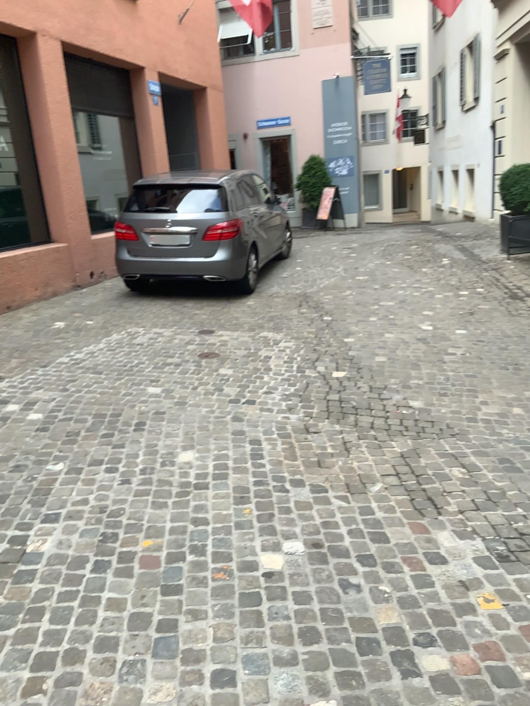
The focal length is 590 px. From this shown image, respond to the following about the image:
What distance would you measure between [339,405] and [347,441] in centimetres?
55

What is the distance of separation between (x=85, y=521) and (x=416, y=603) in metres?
1.52

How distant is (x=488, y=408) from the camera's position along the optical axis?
4.17 m

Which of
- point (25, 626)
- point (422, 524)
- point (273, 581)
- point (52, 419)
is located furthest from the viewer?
point (52, 419)

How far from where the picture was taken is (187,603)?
7.39 ft

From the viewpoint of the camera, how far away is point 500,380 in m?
4.63

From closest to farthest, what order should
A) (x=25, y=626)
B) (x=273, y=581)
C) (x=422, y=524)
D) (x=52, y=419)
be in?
(x=25, y=626) < (x=273, y=581) < (x=422, y=524) < (x=52, y=419)

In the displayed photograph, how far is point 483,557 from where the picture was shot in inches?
101

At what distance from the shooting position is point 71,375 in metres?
4.71

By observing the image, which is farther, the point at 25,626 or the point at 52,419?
the point at 52,419

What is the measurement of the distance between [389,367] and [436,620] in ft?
9.30

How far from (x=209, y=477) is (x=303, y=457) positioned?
0.58m

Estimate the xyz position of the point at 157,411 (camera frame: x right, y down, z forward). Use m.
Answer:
(-0.73, 0.45, 4.05)

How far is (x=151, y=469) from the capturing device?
327cm

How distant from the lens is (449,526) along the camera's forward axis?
9.16ft

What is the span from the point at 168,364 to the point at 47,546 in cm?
250

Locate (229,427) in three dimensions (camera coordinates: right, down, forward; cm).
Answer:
(-22, 53, 382)

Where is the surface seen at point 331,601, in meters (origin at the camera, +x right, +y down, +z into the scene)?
(0.26, 0.99, 2.29)

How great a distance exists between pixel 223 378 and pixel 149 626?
104 inches

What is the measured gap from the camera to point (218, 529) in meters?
2.72

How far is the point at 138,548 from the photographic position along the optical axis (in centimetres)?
258

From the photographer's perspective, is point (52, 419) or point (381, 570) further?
point (52, 419)

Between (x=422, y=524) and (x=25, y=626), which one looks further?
(x=422, y=524)
